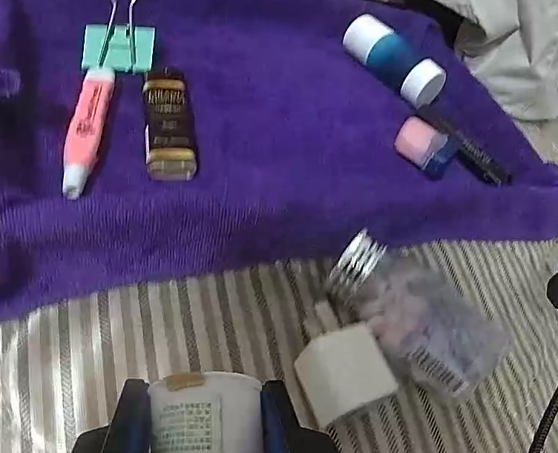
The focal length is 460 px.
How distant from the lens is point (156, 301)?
0.17 metres

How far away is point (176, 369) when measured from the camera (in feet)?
0.51

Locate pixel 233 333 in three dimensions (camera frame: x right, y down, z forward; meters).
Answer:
(-0.017, 0.041, 0.172)

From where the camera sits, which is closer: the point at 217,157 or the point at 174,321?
the point at 174,321

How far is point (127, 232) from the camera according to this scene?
151 millimetres

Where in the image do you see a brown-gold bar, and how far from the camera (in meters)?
(170, 123), 0.213 meters

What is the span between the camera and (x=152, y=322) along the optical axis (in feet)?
0.54

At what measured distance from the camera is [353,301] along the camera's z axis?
18.7cm

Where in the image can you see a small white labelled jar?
[202, 442]

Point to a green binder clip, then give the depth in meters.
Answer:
(118, 48), 0.239 meters

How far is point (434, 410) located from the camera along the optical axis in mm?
177

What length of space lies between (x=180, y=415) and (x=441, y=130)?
0.26 metres

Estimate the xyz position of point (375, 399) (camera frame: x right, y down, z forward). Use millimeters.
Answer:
(34, 57, 145)

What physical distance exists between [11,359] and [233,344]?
0.08m

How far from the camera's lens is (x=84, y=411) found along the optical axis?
13.5cm

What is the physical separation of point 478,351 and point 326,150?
0.447 feet

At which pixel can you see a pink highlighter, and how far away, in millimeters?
(84,127), 194 millimeters

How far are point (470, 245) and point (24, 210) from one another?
0.23 m

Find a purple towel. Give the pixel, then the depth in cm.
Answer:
[211, 223], 16.3 cm

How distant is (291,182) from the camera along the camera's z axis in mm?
226

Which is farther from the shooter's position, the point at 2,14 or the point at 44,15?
the point at 44,15

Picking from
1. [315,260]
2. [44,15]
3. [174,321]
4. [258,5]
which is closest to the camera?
[174,321]
